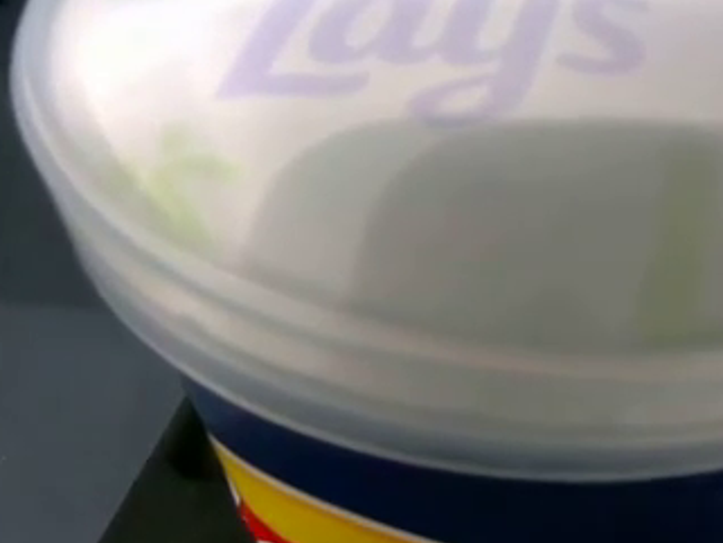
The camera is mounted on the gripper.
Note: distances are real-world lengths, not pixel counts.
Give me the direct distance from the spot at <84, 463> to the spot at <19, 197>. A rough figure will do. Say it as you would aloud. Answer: fifteen centimetres
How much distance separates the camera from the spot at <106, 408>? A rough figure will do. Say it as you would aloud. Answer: twenty-seven centimetres
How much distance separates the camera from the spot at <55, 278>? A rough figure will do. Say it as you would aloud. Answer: thirty-two centimetres
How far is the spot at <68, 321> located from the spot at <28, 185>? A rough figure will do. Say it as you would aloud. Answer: nine centimetres
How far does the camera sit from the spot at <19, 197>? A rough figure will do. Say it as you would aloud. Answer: thirty-five centimetres
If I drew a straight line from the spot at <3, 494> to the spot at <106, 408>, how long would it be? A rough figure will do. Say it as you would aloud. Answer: four centimetres
